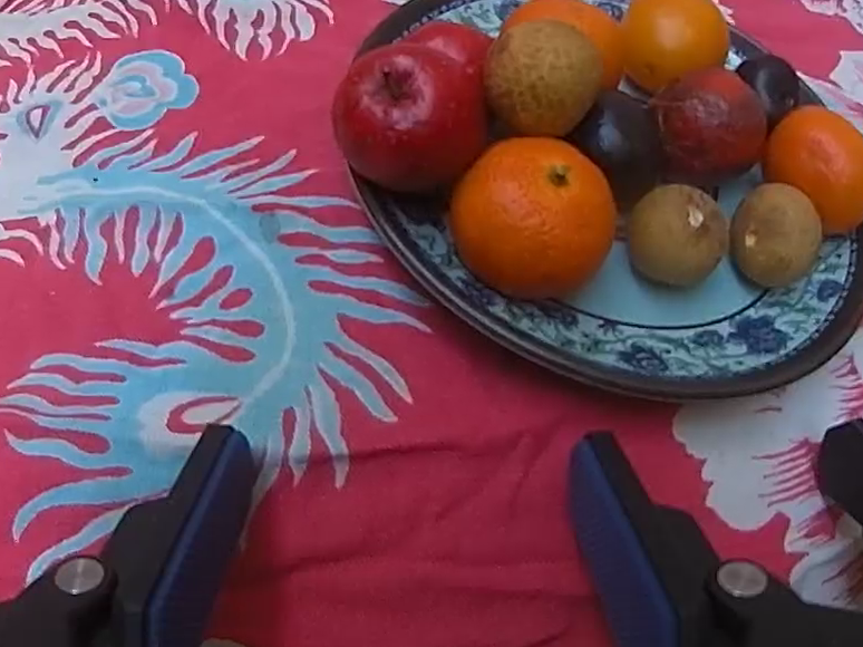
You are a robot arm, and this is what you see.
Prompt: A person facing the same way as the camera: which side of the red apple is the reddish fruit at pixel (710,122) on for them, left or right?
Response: right

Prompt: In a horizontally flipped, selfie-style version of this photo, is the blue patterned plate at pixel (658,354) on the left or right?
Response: left

